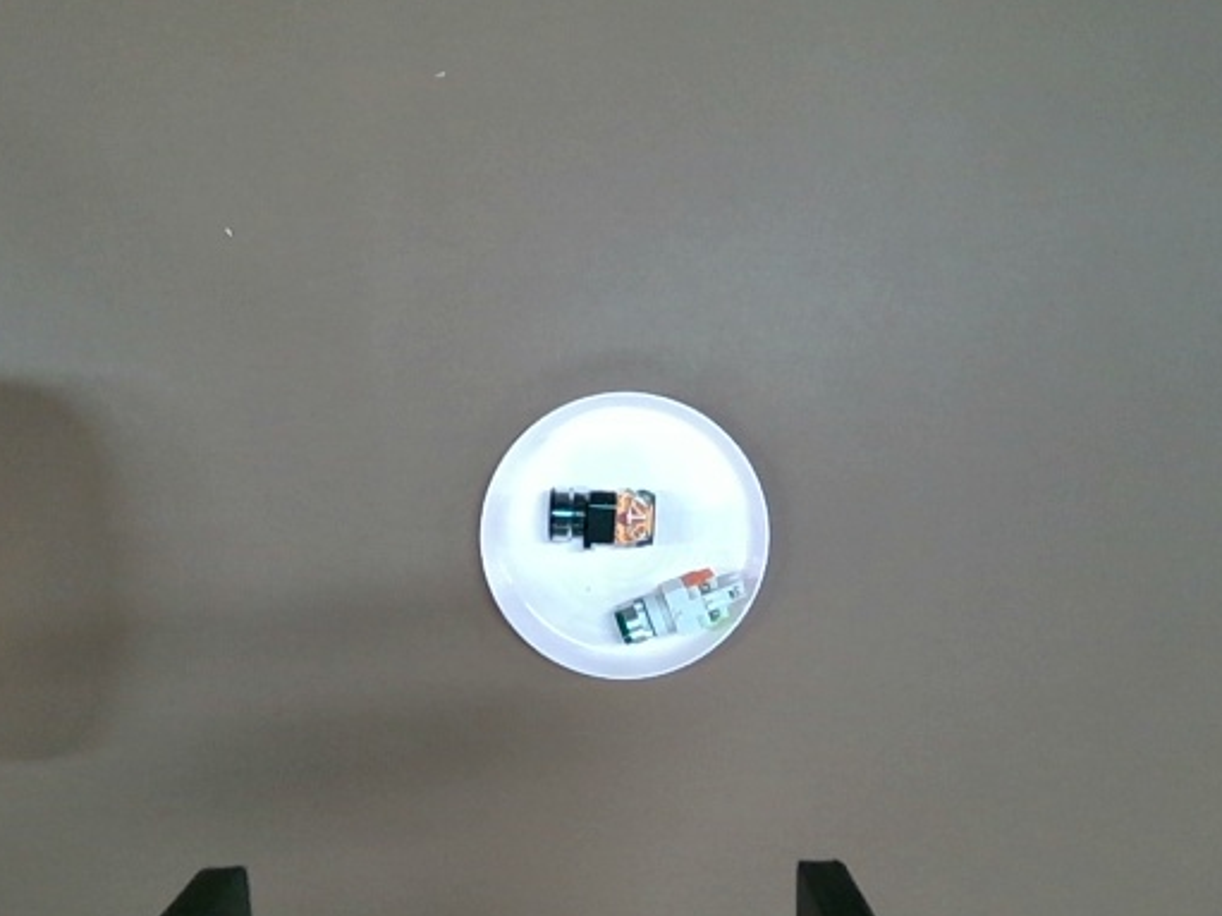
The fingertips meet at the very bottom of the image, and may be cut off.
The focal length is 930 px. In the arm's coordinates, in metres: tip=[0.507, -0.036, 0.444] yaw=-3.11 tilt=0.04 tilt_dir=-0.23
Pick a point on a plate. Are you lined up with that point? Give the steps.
Plate: pixel (560, 594)
Spot straight below the gripper: (587, 563)
Offset right in the picture ~ -0.018 m
Offset up in the picture ~ -0.020 m
Picture right, in the arm's axes = (cos(yaw), sin(yaw)) = (cos(-3.11), sin(-3.11)) = (-1.000, -0.032)
Picture up, in the arm's axes = (-sin(yaw), cos(yaw)) = (0.032, -1.000)
Move = offset right * picture right + offset up * picture up = -0.018 * (-1.000, -0.032) + (-0.020) * (0.032, -1.000) = (0.017, 0.021) m
Target = tip + move = (0.507, -0.036) + (0.017, 0.021) = (0.524, -0.015) m
Distance to move = sqrt(0.017**2 + 0.021**2) = 0.027 m
Lined up (within 0.02 m)? 0.027 >= 0.02, so no
